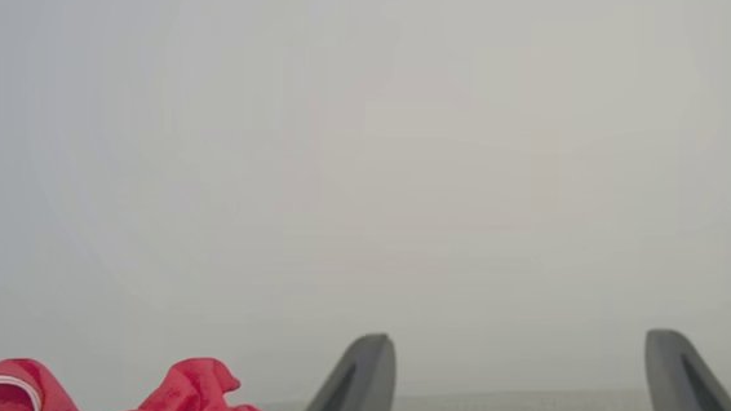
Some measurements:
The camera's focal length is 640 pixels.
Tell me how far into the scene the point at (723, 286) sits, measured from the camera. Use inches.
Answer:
about 23.8 inches
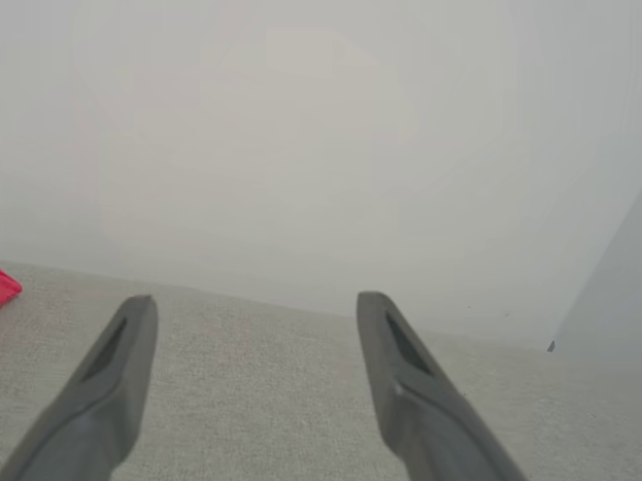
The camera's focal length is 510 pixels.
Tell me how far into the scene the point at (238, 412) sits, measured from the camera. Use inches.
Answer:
about 12.6 inches
